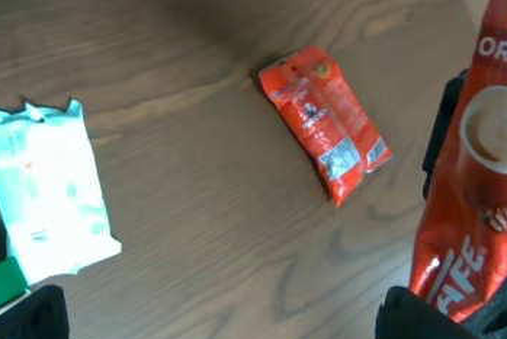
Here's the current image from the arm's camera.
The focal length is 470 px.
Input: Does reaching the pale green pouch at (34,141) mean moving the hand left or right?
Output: left
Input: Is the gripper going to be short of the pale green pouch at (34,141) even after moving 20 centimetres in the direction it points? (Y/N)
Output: Y
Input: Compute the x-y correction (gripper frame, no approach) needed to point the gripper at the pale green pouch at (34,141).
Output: 13.6 centimetres left, 7.8 centimetres down
